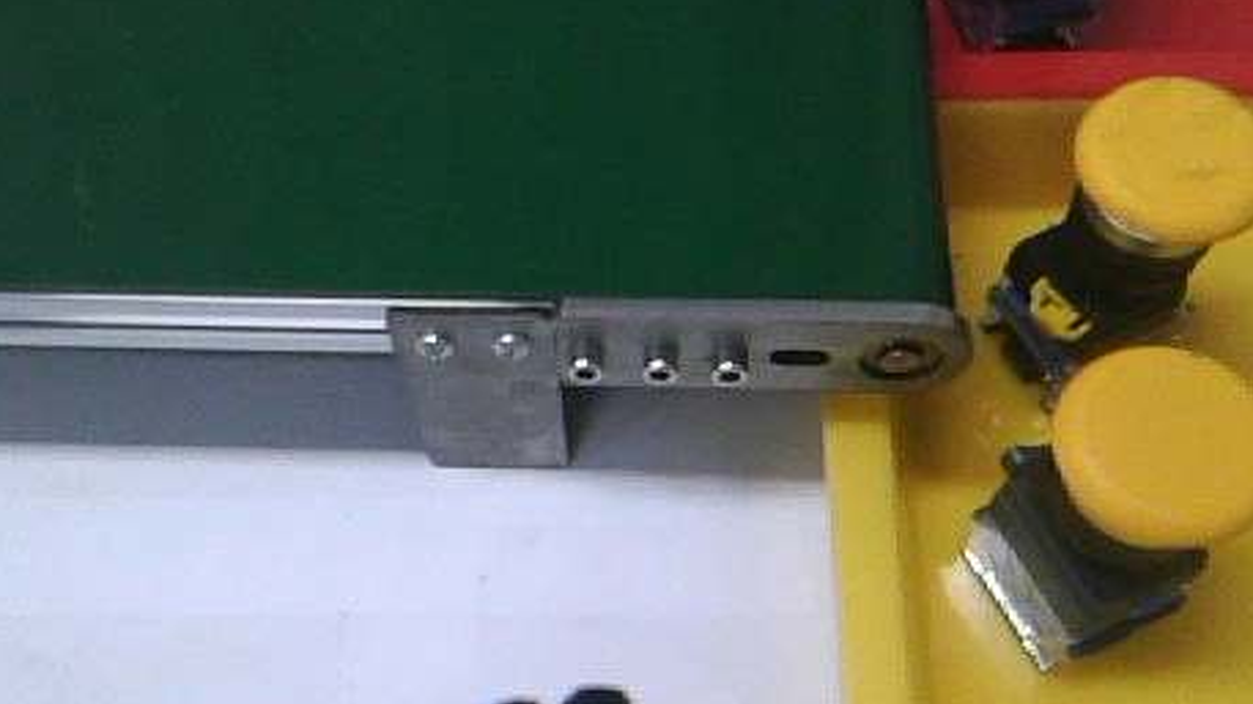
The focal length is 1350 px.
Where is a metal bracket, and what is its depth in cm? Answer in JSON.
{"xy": [481, 368], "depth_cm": 28.4}
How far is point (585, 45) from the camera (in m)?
0.294
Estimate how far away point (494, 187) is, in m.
0.278
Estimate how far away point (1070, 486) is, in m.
0.239
